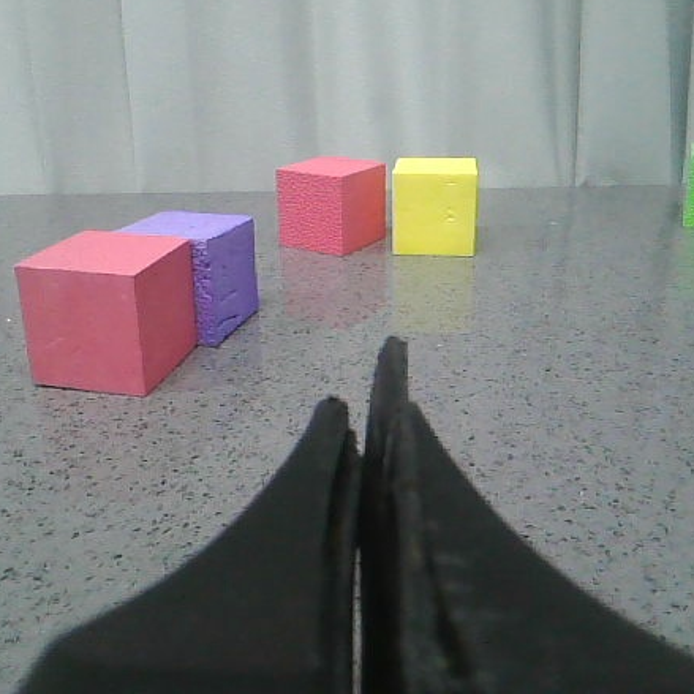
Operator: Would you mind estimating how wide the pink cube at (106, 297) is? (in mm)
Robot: The real width of the pink cube at (106, 297) is roughly 80 millimetres.
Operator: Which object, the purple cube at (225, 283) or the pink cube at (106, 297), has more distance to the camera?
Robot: Out of the purple cube at (225, 283) and the pink cube at (106, 297), the one further from the camera is the purple cube.
